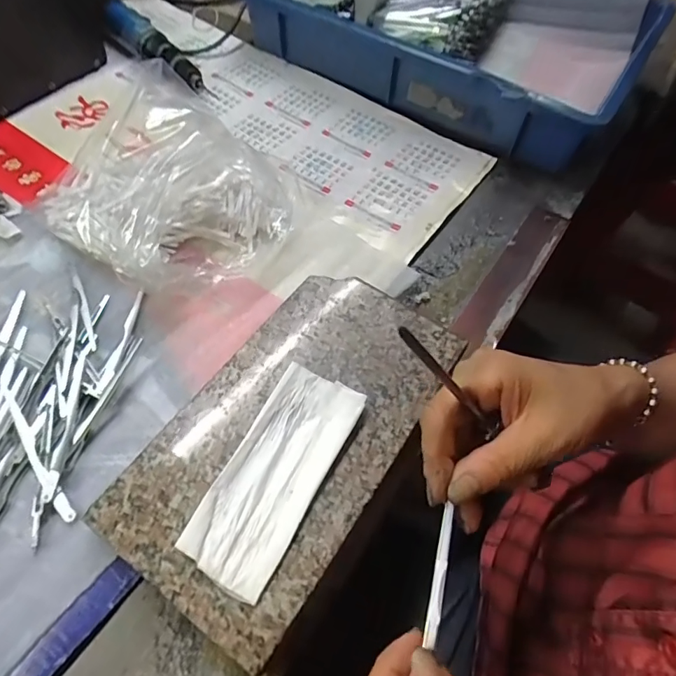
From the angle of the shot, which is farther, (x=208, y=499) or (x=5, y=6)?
(x=5, y=6)

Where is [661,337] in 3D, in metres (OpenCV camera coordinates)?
(0.773, -0.001, 1.144)

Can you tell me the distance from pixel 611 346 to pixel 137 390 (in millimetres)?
1150

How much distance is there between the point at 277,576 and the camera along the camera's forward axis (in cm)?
26.6

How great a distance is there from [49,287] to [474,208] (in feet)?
1.266

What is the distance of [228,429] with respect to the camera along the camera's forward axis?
30.9 centimetres

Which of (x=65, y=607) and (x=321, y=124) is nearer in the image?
(x=65, y=607)

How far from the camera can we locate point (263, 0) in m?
0.547

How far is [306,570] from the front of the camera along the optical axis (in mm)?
267

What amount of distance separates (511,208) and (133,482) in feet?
1.335

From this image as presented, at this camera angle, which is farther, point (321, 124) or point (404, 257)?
point (321, 124)

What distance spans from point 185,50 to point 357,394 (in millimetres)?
532

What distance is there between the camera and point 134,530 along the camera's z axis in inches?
10.85

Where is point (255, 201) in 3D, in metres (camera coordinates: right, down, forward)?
(-0.075, -0.125, 0.439)

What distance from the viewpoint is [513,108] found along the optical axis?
0.459 metres

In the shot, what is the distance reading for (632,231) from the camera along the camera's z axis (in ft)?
4.334

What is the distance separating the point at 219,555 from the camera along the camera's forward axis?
26.6 cm

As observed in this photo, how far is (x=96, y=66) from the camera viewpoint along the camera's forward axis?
1.837ft

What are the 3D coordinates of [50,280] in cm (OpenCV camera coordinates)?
(-24.0, -4.8, 40.1)

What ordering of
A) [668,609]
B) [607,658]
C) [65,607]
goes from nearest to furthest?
[668,609]
[607,658]
[65,607]

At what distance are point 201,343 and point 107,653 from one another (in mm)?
205

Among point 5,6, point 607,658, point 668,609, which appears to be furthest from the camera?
point 5,6

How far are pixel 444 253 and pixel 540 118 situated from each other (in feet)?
0.519
